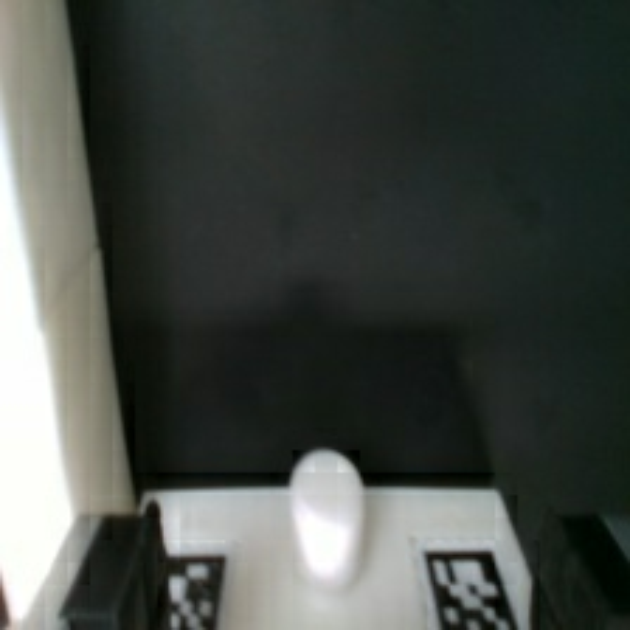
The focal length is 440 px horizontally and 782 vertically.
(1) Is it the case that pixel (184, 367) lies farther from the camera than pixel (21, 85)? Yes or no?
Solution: yes
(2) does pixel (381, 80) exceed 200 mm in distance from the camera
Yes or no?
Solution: no
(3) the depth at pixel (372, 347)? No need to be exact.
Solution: 133 mm
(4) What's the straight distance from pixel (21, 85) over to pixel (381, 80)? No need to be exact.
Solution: 81 mm
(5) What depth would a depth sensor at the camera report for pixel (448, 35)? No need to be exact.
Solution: 113 mm
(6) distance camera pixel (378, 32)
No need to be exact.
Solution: 112 mm
